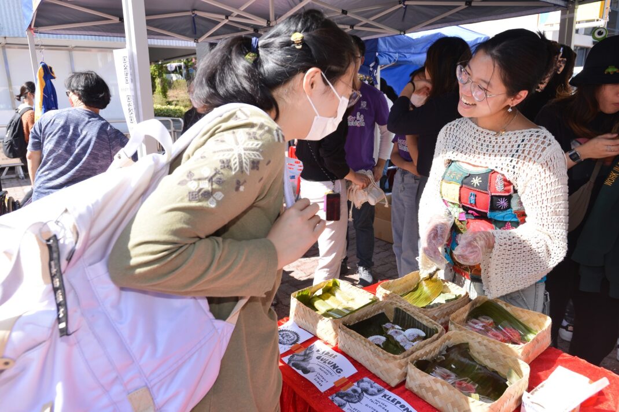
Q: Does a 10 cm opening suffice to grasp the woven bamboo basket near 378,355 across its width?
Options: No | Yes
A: No
